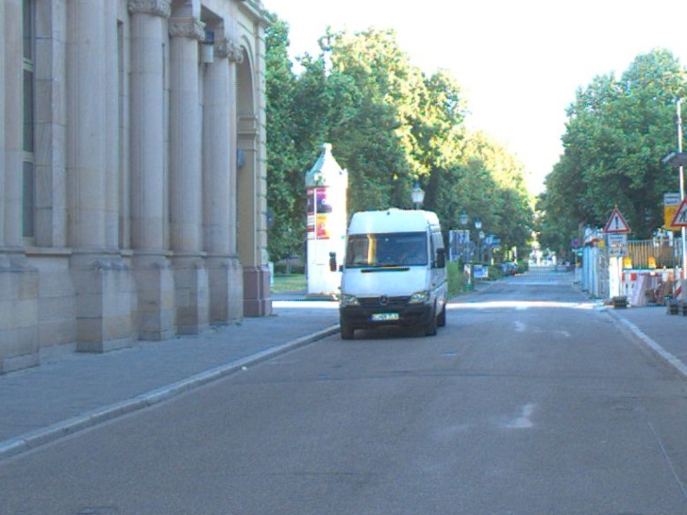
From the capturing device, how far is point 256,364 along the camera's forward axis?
23.9 meters

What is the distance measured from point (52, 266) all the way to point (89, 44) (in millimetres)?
3442

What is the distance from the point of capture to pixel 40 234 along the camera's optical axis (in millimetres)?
23517

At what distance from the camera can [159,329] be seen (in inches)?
1080

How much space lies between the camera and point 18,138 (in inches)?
806

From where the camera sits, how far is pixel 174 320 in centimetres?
2808

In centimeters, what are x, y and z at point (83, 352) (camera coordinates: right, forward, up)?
(-393, 2388, -138)

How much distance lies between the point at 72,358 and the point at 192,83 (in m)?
9.09

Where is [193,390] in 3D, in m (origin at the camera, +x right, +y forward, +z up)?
(-1.86, 19.47, -1.59)

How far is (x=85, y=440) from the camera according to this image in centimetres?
1433

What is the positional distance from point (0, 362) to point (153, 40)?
958 centimetres

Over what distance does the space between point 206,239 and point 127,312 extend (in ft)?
27.0

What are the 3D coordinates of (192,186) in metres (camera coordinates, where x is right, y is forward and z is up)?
(-2.93, 30.43, 1.33)

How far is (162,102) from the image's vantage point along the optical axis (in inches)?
1096

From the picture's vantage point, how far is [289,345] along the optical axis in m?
27.2

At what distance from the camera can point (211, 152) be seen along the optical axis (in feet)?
109

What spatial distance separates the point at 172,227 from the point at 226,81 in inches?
169
